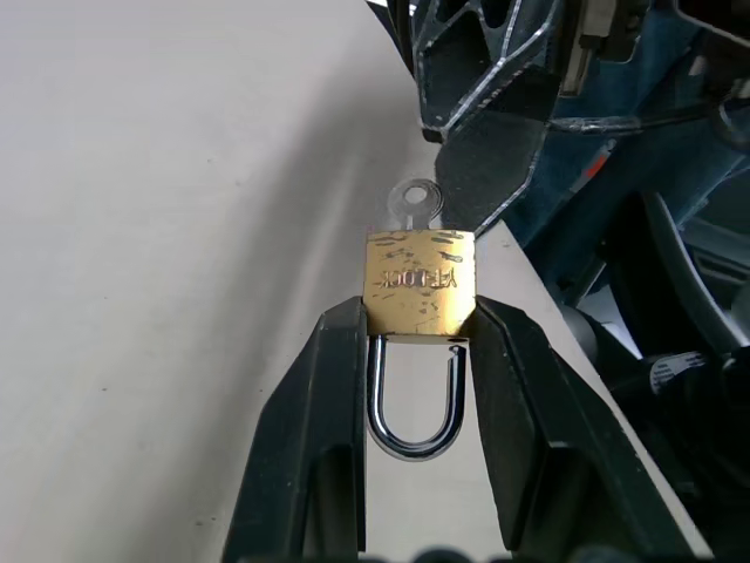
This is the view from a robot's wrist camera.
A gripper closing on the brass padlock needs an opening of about 22 millimeters.
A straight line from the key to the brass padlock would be 23 millimeters long.
